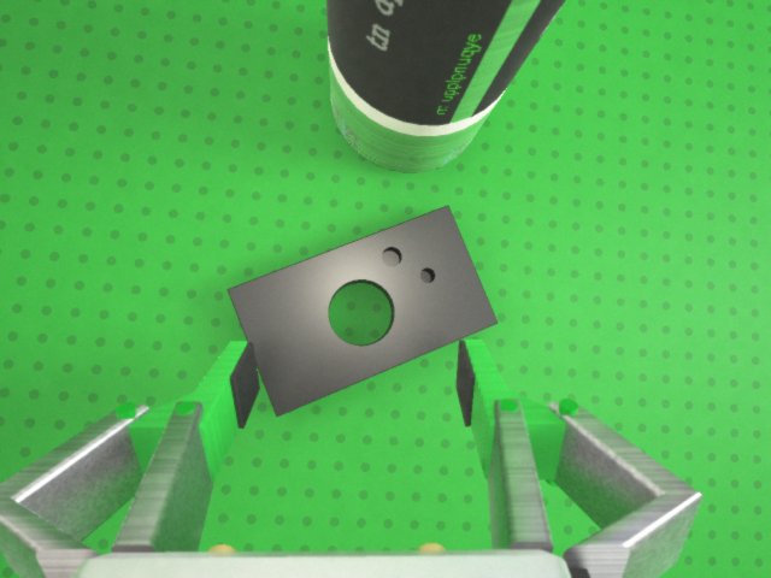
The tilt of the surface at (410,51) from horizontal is 90 deg.
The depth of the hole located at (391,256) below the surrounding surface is 0.9 cm.
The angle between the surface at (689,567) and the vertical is 90 deg.
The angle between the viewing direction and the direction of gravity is 8 deg.
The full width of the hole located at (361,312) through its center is 2.6 cm.
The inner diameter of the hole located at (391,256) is 0.8 cm.
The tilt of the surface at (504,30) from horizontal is 90 deg.
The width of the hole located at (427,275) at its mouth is 0.6 cm.
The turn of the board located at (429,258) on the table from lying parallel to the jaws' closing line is 22 deg.
